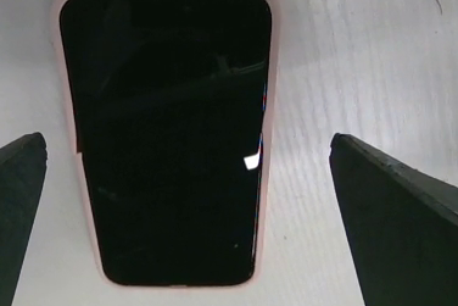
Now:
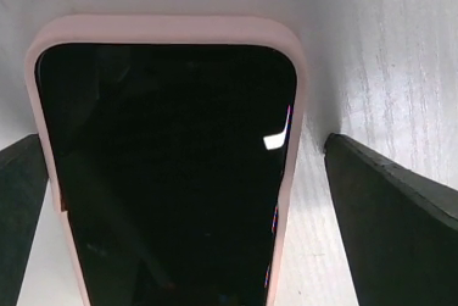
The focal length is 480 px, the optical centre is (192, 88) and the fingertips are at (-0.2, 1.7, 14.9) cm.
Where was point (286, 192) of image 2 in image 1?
[268, 132]
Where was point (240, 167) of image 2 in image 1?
[226, 106]
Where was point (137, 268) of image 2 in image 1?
[141, 212]
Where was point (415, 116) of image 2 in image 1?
[373, 59]
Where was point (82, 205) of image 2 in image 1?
[95, 148]
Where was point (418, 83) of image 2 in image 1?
[373, 28]
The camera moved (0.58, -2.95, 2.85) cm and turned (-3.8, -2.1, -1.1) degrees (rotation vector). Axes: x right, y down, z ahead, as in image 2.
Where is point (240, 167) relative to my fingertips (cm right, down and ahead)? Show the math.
Same point in image 1: (226, 106)
Lens distortion: small
Corrected for the turn = (226, 106) rotated by (3.8, 2.1, 1.1) degrees = (244, 75)
Parallax in y = 75 − 167 = -92 px
Pixels from centre = 75 − 88 = -13 px
Depth = (focal length × move down − pixels from centre × move ahead) ÷ parallax = (480 × (-2.95) − (-13) × 2.85) ÷ (-92) = (-1416 − (-37.05)) ÷ (-92) = -1378.95 ÷ (-92) = 15.0 cm
Right of the camera = (x − centre x) × depth ÷ focal length = (240 − 192) × 15.0 ÷ 480 = 1.5 cm
Down from the camera = (y − centre y) × depth ÷ focal length = (167 − 88) × 15.0 ÷ 480 = 2.5 cm
Offset = (right, down, depth) − fingertips = (1.5, 2.5, 15.0) − (-0.2, 1.7, 14.9) = (1.7, 0.8, 0.1) cm
Between the fingers? yes
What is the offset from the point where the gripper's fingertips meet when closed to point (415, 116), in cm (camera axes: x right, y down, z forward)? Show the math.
Same point in image 1: (373, 59)
Lens distortion: small
Corrected for the turn = (373, 59) rotated by (3.8, 2.1, 1.1) degrees = (395, 30)
Parallax in y = 30 − 116 = -86 px
Pixels from centre = 30 − 88 = -58 px
Depth = (focal length × move down − pixels from centre × move ahead) ÷ parallax = (480 × (-2.95) − (-58) × 2.85) ÷ (-86) = (-1416 − (-165.3)) ÷ (-86) = -1250.7 ÷ (-86) = 14.5 cm
Right of the camera = (x − centre x) × depth ÷ focal length = (415 − 192) × 14.5 ÷ 480 = 6.7 cm
Down from the camera = (y − centre y) × depth ÷ focal length = (116 − 88) × 14.5 ÷ 480 = 0.8 cm
Offset = (right, down, depth) − fingertips = (6.7, 0.8, 14.5) − (-0.2, 1.7, 14.9) = (6.9, -0.9, -0.4) cm
Between the fingers? no
